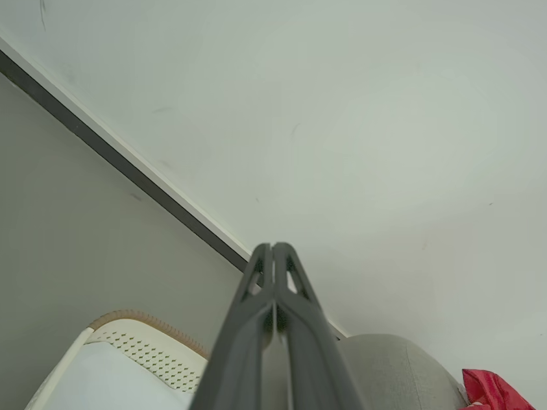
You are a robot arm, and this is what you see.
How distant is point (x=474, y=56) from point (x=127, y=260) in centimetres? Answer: ~69.8 cm
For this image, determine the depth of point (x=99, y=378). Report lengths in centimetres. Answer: About 41.2 cm from the camera.
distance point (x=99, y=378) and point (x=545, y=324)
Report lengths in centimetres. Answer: 111.0 cm
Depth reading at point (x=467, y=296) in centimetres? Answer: It's roughly 85.1 cm from the lens.
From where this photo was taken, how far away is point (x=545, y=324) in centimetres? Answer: About 88.9 cm.
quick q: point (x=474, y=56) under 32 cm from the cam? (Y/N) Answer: N.
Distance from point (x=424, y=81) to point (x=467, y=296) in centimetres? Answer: Close to 60.6 cm.
